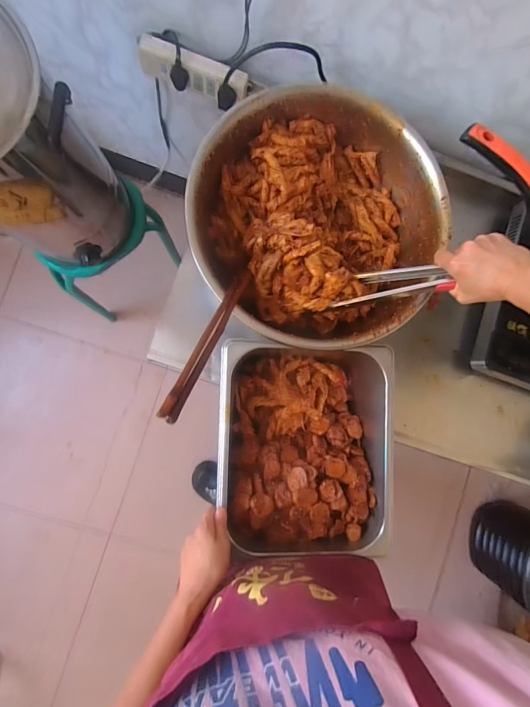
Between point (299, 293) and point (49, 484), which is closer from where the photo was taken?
point (299, 293)

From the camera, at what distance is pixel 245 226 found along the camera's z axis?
0.597m

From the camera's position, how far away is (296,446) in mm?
584

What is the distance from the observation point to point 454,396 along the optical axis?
2.331 ft

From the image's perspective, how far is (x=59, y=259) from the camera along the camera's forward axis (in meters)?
0.796

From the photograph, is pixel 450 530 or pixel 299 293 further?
pixel 450 530

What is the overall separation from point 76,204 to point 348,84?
528 mm

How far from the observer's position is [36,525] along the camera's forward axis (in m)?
1.171

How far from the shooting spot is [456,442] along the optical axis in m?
0.714

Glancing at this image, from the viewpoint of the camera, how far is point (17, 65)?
0.413 m

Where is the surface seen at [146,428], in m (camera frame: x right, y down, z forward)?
(-0.405, 0.255, 1.195)

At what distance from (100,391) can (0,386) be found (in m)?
0.310

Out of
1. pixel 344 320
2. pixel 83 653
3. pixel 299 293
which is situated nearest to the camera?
pixel 299 293

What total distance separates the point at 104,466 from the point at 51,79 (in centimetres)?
108.2

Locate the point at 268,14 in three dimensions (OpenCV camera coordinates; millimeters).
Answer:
(6, -521, 538)

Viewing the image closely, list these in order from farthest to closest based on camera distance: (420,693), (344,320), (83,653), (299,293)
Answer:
(83,653)
(344,320)
(299,293)
(420,693)

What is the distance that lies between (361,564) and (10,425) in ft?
3.898

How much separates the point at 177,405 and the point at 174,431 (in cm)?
94.9

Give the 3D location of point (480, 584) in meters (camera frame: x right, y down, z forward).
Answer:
(0.728, 0.780, 1.182)

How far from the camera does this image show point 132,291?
3.927ft

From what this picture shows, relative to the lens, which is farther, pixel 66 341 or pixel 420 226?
pixel 66 341

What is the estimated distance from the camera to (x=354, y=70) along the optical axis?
1.947 ft

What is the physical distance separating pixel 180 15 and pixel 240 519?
2.701ft
